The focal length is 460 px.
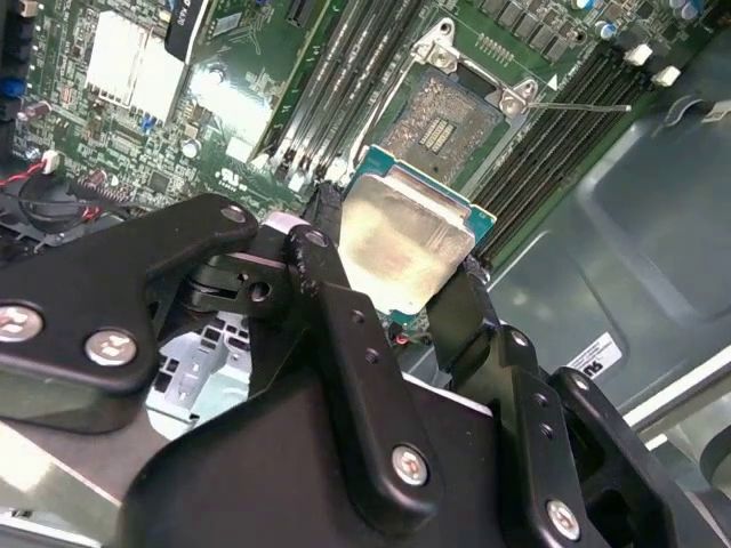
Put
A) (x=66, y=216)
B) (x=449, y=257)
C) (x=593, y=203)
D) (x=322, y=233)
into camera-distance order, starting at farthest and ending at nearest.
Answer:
(x=66, y=216) → (x=593, y=203) → (x=449, y=257) → (x=322, y=233)

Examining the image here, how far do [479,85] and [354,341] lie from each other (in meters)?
0.21

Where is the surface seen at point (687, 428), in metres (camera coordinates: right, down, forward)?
(0.235, 0.114, 0.325)

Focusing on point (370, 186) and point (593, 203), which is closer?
point (370, 186)

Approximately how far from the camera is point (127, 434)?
6.1cm

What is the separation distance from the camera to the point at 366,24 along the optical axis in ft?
0.75

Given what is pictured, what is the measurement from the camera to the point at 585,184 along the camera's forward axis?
271 mm

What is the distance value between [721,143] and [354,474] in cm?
23.1

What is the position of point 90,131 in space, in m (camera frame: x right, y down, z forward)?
(-0.160, -0.083, 0.264)

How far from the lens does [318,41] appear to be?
21.5 cm

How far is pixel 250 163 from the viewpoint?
0.897 ft

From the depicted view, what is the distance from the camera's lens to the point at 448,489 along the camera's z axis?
70 millimetres

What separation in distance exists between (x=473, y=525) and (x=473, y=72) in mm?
227

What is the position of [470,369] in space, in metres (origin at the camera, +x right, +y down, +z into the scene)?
(0.028, 0.026, 0.120)

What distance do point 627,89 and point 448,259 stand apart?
177 mm

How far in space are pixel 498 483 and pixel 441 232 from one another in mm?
78

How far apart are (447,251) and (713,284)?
0.12 metres

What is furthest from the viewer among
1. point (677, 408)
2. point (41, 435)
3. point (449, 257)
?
point (677, 408)

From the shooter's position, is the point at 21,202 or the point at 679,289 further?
the point at 21,202

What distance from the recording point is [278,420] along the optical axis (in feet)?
0.22

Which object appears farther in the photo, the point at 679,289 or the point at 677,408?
the point at 679,289

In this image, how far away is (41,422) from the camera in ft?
0.18

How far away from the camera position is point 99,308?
6.4 cm
